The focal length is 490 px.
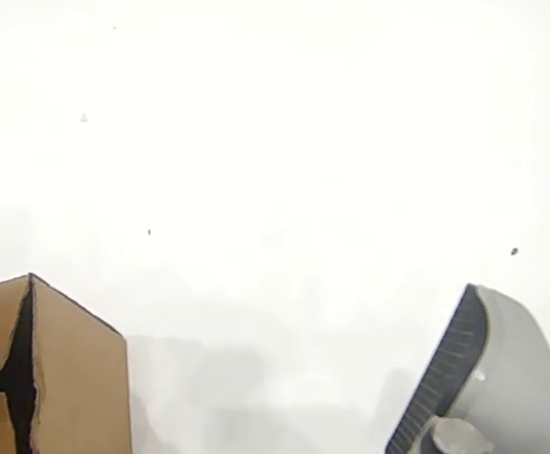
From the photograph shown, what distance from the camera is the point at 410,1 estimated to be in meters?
0.32

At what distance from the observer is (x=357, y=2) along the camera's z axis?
332 millimetres

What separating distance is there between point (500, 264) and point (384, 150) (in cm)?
7.7

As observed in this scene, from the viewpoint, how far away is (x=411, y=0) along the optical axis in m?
0.32

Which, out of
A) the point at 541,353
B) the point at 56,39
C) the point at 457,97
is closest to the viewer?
the point at 541,353

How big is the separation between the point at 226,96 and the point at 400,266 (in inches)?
5.77

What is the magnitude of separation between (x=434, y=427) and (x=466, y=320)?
0.083ft

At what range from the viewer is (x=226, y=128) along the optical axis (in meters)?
0.29

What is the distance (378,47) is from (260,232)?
5.14 inches

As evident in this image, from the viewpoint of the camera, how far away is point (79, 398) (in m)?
0.17

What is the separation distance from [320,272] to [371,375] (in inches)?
2.05

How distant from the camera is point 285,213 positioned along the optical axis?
259mm

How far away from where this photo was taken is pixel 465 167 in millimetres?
257

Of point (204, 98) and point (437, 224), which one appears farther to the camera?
point (204, 98)

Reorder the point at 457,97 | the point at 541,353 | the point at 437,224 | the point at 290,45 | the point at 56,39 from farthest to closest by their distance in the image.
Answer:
1. the point at 56,39
2. the point at 290,45
3. the point at 457,97
4. the point at 437,224
5. the point at 541,353

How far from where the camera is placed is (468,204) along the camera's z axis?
247mm

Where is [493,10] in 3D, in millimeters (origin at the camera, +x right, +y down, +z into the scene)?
(113, -111, 303)

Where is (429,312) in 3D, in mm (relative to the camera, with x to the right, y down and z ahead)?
(65, 37, 223)

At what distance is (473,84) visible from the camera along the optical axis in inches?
11.05

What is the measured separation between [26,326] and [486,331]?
0.13 metres

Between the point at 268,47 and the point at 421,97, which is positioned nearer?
the point at 421,97

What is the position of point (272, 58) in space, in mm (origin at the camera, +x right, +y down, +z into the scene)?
(-1, -99, 320)

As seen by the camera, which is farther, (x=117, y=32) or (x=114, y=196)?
(x=117, y=32)
